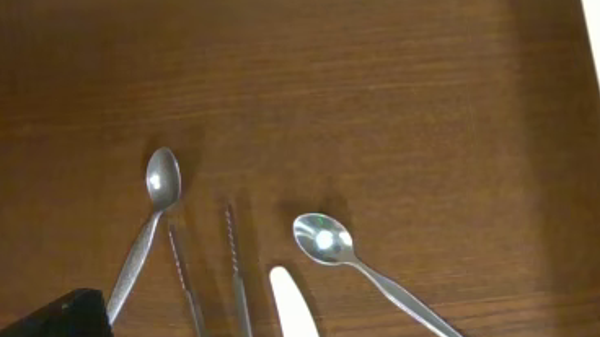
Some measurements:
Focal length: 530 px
Getting the utensil at (320, 233) to the small spoon at (160, 173) means moving it which way on screen, right or left?
left
Assuming the utensil at (320, 233) stays put, should the small spoon at (160, 173) be carried down or up in the picture to reach it?
down
